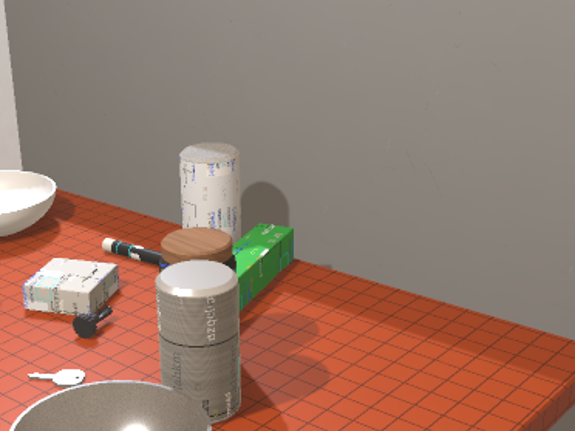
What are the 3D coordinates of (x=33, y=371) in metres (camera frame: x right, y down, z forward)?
(-0.230, 0.142, 0.894)

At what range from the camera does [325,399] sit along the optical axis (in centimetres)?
85.6

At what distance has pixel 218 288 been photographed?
77.8 cm

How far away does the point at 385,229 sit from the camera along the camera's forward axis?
3.737ft

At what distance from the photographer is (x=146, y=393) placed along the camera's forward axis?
786 mm

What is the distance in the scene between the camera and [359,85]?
1106 millimetres

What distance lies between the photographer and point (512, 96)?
100.5 cm

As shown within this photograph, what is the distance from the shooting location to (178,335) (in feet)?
2.574

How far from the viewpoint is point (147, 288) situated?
1.064 metres

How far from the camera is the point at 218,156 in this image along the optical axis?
3.572ft
